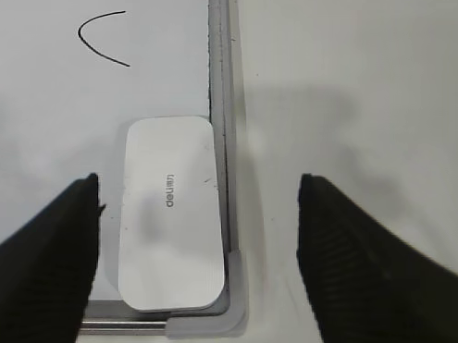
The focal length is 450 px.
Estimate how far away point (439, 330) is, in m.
0.059
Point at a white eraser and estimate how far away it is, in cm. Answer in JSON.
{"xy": [170, 214], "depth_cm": 27.9}
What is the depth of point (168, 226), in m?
0.275
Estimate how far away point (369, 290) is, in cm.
7.8
